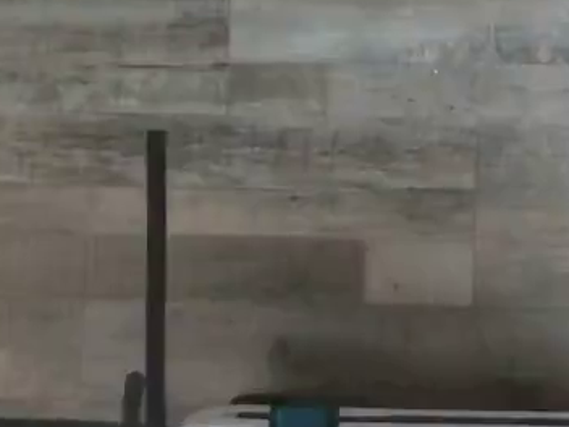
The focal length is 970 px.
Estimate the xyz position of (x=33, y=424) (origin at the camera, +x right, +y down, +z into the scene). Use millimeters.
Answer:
(-245, 207, 991)

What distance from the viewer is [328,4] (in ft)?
3.173

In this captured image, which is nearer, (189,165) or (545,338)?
(545,338)

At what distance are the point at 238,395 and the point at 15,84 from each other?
1.247 ft

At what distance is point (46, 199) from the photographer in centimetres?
99.9

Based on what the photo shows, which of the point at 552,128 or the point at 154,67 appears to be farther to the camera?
the point at 154,67

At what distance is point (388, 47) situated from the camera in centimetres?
95.6

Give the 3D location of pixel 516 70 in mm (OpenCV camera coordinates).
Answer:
(226, -140, 935)

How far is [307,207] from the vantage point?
96.0cm

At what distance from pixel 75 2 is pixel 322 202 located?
0.319 m

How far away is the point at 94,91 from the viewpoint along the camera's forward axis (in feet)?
3.266

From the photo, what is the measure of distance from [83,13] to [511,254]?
1.600 feet

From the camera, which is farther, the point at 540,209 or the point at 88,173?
the point at 88,173

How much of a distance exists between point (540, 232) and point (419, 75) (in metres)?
0.194

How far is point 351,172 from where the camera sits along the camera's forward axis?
0.955 meters

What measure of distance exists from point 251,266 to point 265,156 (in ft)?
0.359

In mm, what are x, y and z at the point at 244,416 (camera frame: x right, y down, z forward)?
(-27, 142, 687)

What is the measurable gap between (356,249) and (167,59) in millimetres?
268

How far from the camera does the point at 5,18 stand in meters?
1.012

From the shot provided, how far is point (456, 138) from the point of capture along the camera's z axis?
941 mm

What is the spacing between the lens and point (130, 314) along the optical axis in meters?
0.982
